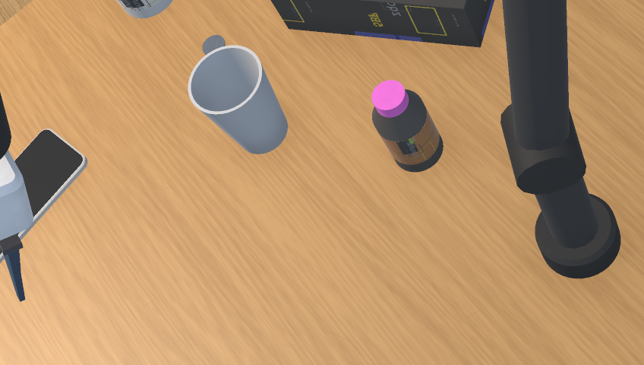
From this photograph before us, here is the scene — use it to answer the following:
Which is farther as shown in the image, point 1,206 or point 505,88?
point 505,88

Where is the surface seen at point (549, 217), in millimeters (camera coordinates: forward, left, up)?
(1073, -182, -28)

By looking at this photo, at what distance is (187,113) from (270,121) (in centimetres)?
12.7

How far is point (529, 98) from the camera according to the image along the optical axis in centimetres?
91.2

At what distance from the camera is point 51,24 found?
4.819ft

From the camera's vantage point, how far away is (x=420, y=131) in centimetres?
118.5

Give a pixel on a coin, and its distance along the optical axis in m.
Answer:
(213, 43), 1.380 m

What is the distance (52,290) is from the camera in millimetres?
1309

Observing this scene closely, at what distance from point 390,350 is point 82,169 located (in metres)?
0.39

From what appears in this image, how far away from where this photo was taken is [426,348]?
3.788 feet

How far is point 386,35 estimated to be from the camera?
130.9 cm

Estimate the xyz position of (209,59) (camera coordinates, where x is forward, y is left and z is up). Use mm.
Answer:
(1252, 105, 114)

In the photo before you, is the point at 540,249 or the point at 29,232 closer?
the point at 540,249

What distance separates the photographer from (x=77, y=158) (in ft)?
4.47

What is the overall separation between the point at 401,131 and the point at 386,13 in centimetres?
14.9

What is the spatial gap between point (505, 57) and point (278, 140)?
23.0 cm

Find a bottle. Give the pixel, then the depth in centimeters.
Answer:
[405,127], 117.3 centimeters

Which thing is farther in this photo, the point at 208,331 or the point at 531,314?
the point at 208,331

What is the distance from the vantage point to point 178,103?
136.2 centimetres
